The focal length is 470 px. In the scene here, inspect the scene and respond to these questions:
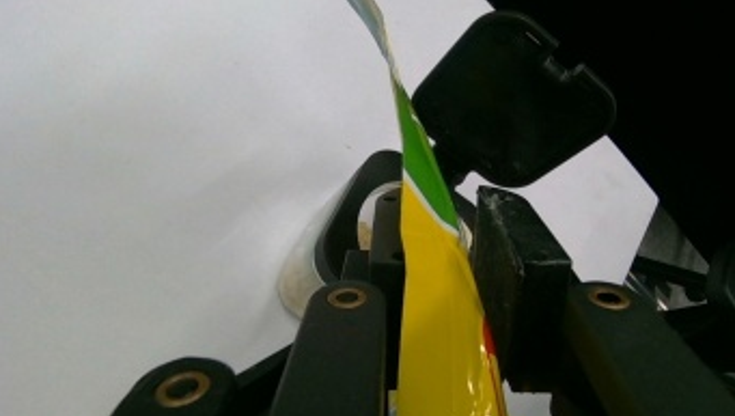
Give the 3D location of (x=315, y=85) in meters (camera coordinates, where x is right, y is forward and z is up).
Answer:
(-0.035, 0.323, 0.083)

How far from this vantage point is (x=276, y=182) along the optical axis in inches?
11.30

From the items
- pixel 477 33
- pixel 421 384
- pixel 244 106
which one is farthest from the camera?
pixel 244 106

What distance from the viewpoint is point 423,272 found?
8.8 cm

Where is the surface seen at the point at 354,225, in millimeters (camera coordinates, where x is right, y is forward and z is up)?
(-5, 205, -8)

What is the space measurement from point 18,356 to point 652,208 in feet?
1.596

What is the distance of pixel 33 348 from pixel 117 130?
11.4 centimetres

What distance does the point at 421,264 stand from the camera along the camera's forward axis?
0.090 metres

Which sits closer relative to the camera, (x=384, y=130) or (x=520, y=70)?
(x=520, y=70)

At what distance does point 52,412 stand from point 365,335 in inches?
8.06

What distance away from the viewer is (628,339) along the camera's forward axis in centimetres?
6.3

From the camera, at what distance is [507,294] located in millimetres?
80

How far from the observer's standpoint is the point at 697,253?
4.633 feet

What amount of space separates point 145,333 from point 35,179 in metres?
0.090

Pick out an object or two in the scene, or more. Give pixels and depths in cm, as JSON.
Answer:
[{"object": "pouch", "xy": [434, 350], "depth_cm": 7.6}, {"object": "small round container", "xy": [315, 257], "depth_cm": 20.5}]

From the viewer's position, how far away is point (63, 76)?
0.257 meters

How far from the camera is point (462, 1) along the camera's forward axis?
0.422 metres

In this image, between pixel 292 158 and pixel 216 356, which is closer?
pixel 216 356
